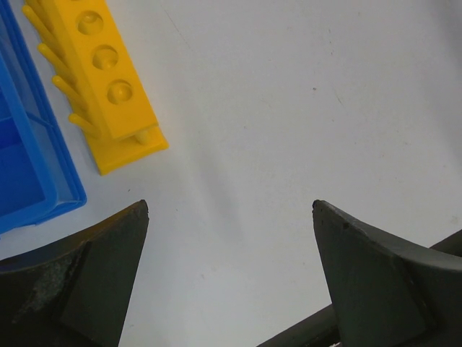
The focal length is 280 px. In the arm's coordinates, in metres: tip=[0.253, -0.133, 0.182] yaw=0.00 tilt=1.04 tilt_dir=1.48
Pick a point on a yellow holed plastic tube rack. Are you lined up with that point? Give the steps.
Yellow holed plastic tube rack: pixel (82, 43)
Where the gripper would land if lowered vertically: (207, 214)
Error right in the picture ≈ -0.110 m
Error up in the picture ≈ 0.138 m
Picture right, in the arm's axes = (cos(yaw), sin(yaw)) = (cos(0.00), sin(0.00)) = (1.000, 0.000)
Picture up, in the arm's axes = (-sin(yaw), cos(yaw)) = (0.000, 1.000)
Move = error right · picture right + error up · picture up = -0.110 · (1.000, 0.000) + 0.138 · (0.000, 1.000) = (-0.110, 0.138) m
New position = tip + move = (0.253, -0.133) + (-0.110, 0.138) = (0.143, 0.005) m
Length of the move = √((-0.110)² + 0.138²) = 0.176 m
Lined up (within 0.02 m)? 0.176 ≥ 0.02, so no
